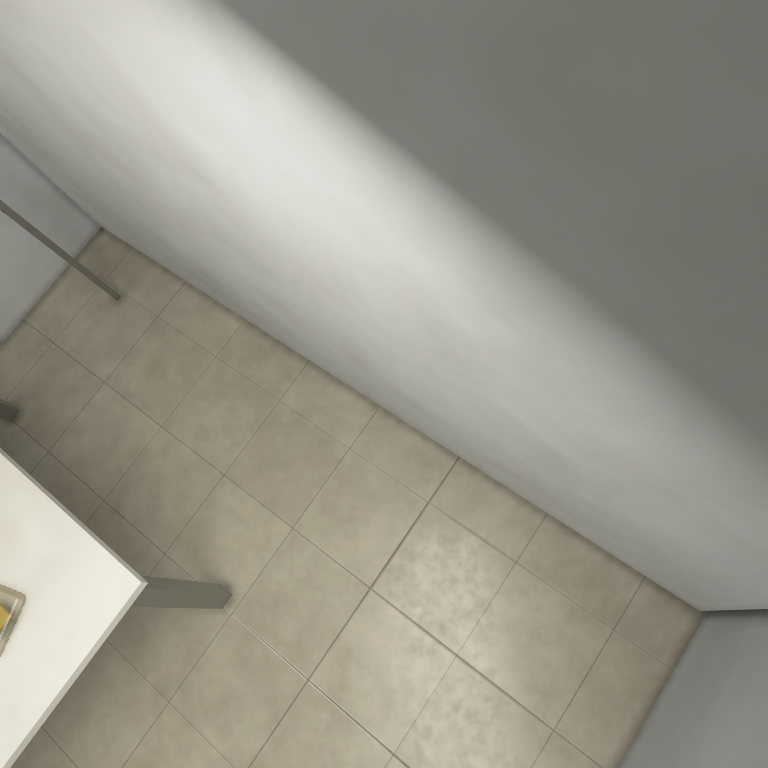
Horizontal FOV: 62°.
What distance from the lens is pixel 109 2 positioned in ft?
3.04

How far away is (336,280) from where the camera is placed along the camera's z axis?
4.770 feet

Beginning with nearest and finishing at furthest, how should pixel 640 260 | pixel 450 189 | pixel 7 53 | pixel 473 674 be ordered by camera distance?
pixel 640 260 < pixel 450 189 < pixel 7 53 < pixel 473 674

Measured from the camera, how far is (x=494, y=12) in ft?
1.65

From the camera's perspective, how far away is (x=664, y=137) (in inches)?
19.92

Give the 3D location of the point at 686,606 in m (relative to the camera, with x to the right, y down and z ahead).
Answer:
(1.056, 0.777, 2.238)

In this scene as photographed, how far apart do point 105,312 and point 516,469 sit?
2209 mm

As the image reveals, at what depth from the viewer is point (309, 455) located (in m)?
2.71

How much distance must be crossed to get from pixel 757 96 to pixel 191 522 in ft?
8.65

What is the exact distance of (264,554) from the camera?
2602 mm

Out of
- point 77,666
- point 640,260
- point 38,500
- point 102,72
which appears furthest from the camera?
point 38,500

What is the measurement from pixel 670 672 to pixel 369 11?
229.3 cm

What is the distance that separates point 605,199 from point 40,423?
305.5 centimetres

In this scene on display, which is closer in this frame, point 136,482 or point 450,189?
point 450,189

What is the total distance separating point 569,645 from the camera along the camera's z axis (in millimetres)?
2270

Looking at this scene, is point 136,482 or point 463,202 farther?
point 136,482

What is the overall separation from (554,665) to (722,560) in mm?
993

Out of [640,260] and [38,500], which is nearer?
[640,260]

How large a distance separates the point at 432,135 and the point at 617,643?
2.08 meters

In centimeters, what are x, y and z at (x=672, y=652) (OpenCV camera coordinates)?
(99.0, 92.1, 220.0)

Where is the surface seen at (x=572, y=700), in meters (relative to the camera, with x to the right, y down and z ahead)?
(0.650, 1.092, 2.211)

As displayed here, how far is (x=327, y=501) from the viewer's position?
2.62 meters

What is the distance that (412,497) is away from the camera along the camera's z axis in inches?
100.73
